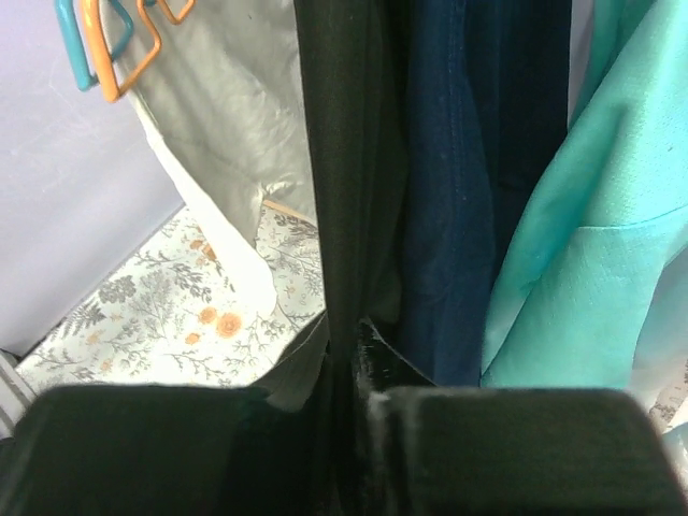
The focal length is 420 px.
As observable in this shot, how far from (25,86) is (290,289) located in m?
0.440

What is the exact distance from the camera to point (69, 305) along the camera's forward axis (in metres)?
0.689

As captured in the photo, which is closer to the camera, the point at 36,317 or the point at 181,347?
the point at 181,347

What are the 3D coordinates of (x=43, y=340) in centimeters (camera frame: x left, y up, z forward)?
(47.7, -12.1, 65.2)

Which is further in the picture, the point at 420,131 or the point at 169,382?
the point at 169,382

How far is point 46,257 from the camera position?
658 mm

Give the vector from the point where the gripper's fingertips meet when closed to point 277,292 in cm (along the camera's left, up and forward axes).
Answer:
(10.2, -2.5, 46.9)

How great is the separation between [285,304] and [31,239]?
1.317 feet

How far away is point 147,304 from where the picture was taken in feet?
2.130

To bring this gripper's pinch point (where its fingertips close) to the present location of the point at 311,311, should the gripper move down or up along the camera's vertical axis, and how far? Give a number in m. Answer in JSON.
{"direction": "down", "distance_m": 0.049}

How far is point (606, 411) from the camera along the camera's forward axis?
0.108ft

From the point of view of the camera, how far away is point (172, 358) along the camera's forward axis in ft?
1.934

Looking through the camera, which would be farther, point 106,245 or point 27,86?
point 106,245

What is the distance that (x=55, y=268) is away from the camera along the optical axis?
2.216ft

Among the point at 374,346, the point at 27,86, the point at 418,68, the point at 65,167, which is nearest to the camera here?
the point at 374,346

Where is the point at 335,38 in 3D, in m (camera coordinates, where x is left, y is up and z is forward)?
(0.003, 0.054, 0.101)

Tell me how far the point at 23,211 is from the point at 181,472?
742 millimetres

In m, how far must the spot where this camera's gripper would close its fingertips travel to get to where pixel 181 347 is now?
0.517

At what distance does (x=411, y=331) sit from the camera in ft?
0.670

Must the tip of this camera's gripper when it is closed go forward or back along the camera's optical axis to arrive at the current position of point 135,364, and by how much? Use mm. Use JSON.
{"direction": "forward", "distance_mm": 445}

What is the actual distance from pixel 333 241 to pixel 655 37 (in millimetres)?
136

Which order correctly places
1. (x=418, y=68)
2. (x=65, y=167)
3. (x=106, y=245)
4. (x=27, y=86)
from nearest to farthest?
(x=418, y=68) → (x=27, y=86) → (x=65, y=167) → (x=106, y=245)

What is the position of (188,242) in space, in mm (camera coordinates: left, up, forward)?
(267, 35, 706)

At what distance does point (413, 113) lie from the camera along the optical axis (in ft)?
0.535

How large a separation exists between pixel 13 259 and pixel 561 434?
78.4 cm

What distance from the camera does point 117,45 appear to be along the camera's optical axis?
25.6 cm

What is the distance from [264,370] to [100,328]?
0.939 feet
